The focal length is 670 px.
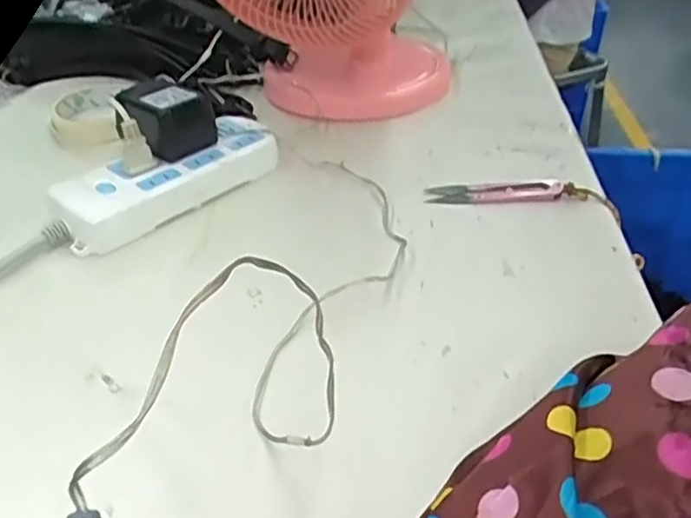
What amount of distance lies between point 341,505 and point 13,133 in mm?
493

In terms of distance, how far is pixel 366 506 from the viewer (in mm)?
309

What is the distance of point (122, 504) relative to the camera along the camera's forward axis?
1.026 feet

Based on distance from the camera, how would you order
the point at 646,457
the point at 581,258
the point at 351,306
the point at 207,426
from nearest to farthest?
1. the point at 646,457
2. the point at 207,426
3. the point at 351,306
4. the point at 581,258

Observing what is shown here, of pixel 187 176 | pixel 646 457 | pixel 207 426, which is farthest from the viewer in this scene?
pixel 187 176

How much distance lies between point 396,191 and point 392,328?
0.151m

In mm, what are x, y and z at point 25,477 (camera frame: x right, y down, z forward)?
(-156, 106, 325)

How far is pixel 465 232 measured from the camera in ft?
1.572

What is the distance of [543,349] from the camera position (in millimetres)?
383

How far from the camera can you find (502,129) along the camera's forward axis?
23.32 inches

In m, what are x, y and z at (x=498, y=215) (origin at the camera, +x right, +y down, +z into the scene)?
(0.113, -0.032, 0.495)

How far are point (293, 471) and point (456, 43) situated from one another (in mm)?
658

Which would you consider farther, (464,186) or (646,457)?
(464,186)

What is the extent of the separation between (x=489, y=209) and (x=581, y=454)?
0.906 ft

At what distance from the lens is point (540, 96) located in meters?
0.641

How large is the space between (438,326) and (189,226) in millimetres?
214

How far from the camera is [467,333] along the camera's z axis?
39.7 centimetres

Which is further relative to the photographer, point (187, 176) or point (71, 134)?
point (71, 134)

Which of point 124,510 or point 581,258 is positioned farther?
point 581,258

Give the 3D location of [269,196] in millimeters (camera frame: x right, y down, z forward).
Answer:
(-61, -50, 540)

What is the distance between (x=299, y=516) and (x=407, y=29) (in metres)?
0.651

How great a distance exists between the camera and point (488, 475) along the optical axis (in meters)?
0.244

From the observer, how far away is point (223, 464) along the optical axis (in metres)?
0.330
